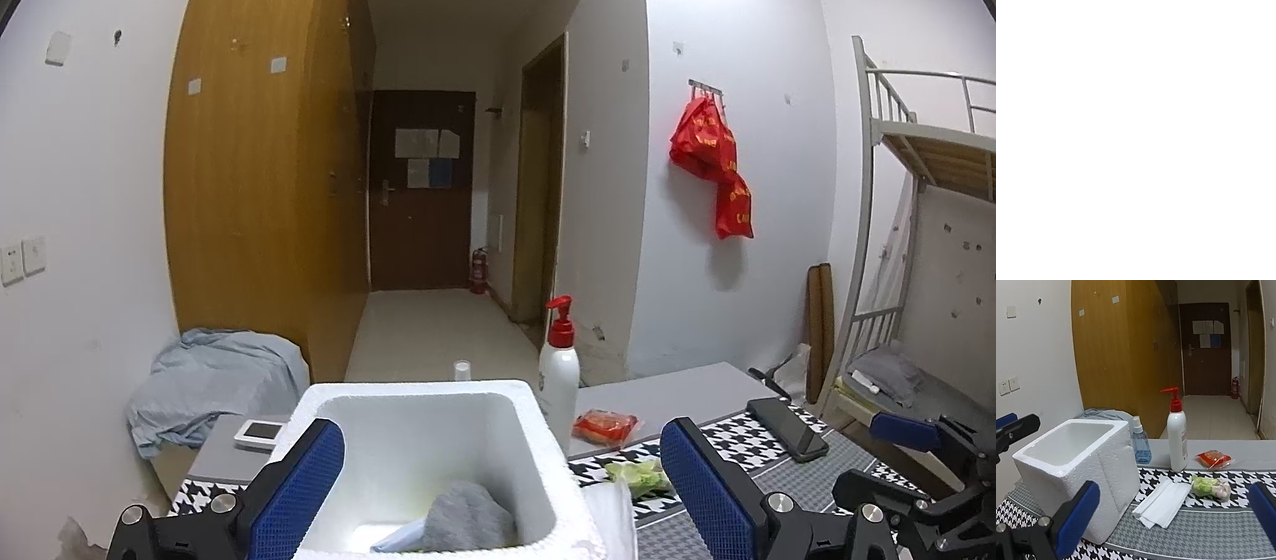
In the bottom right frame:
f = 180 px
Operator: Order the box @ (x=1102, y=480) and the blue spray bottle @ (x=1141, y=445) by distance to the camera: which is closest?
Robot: box
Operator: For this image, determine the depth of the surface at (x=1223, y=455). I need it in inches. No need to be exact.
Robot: 16
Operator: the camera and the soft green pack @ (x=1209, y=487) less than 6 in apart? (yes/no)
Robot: no
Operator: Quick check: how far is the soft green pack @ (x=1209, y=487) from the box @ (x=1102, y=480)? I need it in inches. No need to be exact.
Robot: 8
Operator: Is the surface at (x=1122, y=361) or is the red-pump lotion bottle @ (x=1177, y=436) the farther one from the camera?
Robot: surface at (x=1122, y=361)
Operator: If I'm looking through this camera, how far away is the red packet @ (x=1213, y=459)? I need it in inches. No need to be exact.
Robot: 16
